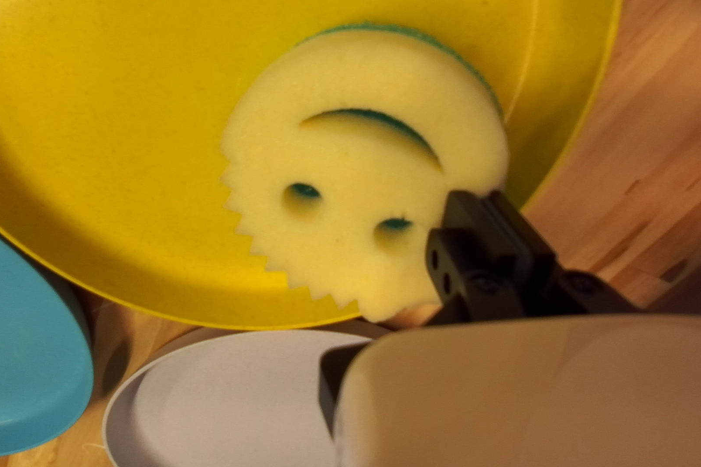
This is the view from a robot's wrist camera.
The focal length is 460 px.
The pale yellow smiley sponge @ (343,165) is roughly 3.0 in across.
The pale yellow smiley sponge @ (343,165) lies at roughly 6.1 in from the camera.
